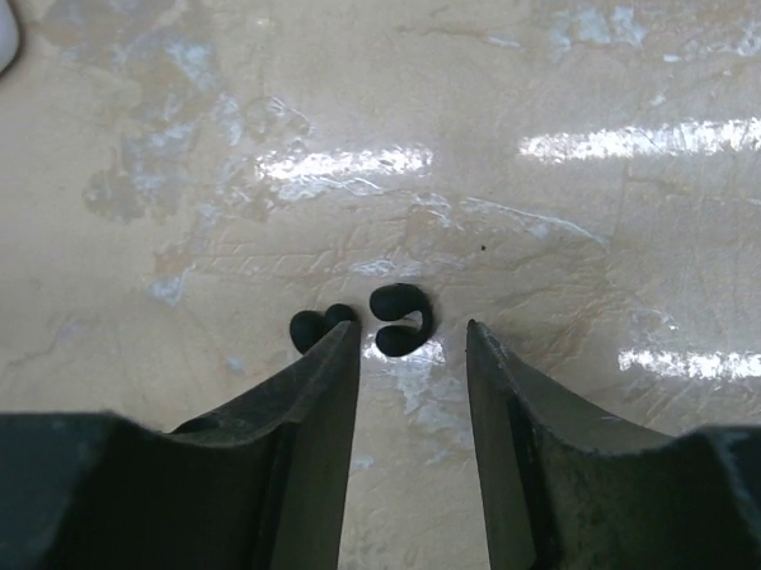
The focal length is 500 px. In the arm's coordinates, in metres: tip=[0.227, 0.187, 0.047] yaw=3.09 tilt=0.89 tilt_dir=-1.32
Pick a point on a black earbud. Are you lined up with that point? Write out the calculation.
Black earbud: at (394, 302)
Where the gripper would land, going straight down: (448, 318)
Gap right in the picture ≈ -0.018 m
Gap up in the picture ≈ 0.005 m
Picture right, in the arm's axes = (cos(yaw), sin(yaw)) = (cos(3.09), sin(3.09)) = (-0.999, 0.052)
Picture up, in the arm's axes = (-sin(yaw), cos(yaw)) = (-0.052, -0.999)
Move = gap right × picture right + gap up × picture up = -0.018 × (-0.999, 0.052) + 0.005 × (-0.052, -0.999) = (0.018, -0.006) m
New position = tip + move = (0.227, 0.187) + (0.018, -0.006) = (0.245, 0.181) m
Distance to move = √(0.018² + (-0.006)²) = 0.019 m
Lined up (within 0.02 m)? 0.019 < 0.02, so yes
